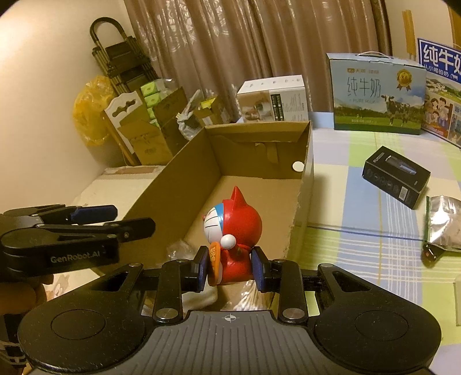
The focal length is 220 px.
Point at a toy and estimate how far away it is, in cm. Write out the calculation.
Position in the image: (232, 226)
Edges: (230, 198), (237, 281)
Span in pixels = √((237 − 230)² + (281 − 198)²) = 83 px
True span ≈ 5.5 cm
Distance = focal length × true span / span in pixels = 220 × 5.5 / 83 = 14.6 cm
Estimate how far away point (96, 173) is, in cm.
141.9
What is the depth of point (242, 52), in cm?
127.5
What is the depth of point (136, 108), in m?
1.226
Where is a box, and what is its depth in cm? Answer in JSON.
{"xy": [378, 94], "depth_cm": 40.0}
